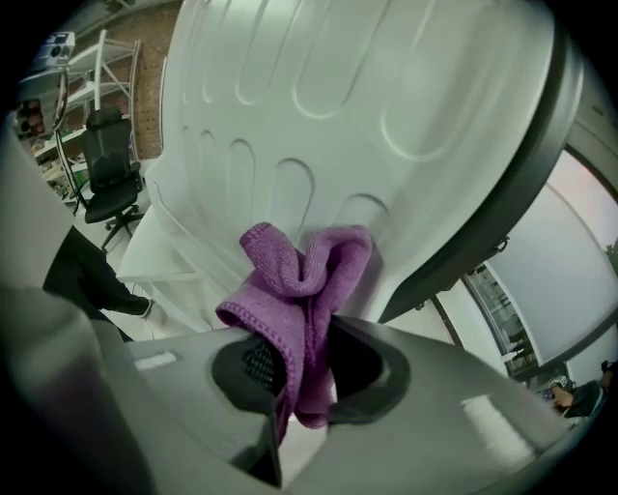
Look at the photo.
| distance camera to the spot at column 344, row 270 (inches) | 3.9 |
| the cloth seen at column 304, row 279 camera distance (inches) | 3.6 |
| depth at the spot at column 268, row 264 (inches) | 3.4 |
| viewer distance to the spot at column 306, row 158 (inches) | 3.4 |
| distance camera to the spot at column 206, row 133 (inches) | 4.4 |
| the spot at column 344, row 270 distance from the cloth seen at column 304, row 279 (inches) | 1.1 |
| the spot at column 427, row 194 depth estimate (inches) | 2.6 |
